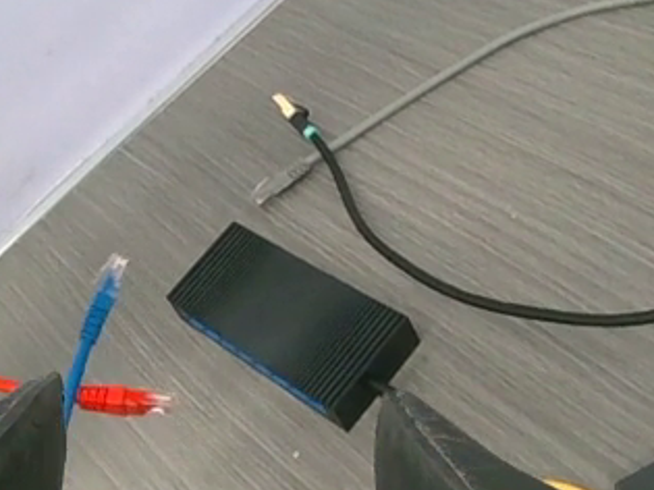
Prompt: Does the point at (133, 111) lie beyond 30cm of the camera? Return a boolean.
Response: true

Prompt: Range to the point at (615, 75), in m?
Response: 0.575m.

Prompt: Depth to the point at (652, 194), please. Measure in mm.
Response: Its depth is about 519mm.

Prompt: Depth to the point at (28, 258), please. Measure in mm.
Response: Roughly 636mm.

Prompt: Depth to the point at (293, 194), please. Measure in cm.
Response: Close to 59.7cm.

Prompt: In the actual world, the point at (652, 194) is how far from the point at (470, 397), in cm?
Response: My estimate is 15.5cm.

